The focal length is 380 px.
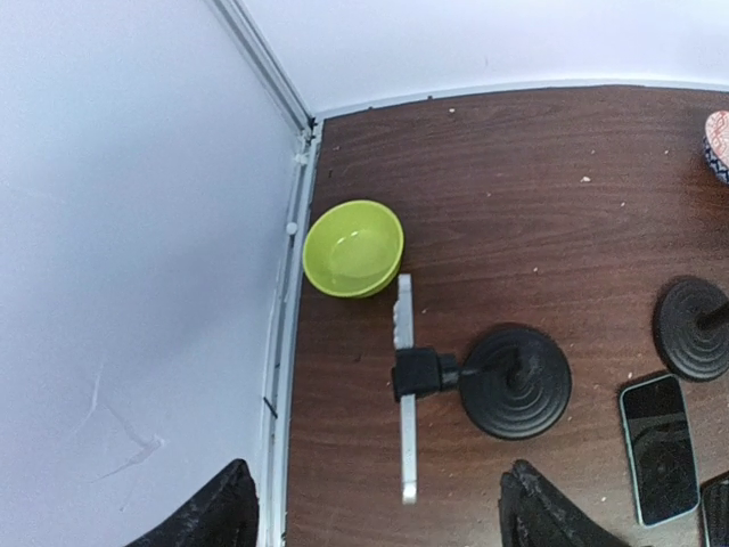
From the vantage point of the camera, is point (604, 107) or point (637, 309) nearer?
point (637, 309)

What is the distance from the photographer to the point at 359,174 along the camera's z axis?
1.665ft

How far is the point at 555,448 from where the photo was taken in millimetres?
321

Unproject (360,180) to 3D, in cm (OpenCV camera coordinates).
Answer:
(-1.9, -14.1, 50.3)

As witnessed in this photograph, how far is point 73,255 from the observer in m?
0.23

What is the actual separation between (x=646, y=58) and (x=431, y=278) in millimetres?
489

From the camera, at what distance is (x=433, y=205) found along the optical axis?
0.46 meters

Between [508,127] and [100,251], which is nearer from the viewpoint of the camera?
[100,251]

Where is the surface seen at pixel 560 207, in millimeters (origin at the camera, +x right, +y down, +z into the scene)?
(218, -91, 408)

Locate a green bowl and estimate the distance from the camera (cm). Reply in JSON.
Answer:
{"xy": [353, 245], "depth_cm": 45.0}

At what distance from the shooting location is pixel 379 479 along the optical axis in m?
0.36

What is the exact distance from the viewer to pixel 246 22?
1.371 ft

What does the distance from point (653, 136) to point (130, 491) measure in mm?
719

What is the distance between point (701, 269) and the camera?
328 millimetres

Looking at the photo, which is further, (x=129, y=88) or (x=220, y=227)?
(x=220, y=227)

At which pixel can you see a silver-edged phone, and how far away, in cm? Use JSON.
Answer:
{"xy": [660, 451], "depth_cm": 27.9}

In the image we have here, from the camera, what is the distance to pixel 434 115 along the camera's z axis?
0.51 m

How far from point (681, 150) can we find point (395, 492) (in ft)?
1.82

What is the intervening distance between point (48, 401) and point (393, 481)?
0.32 metres
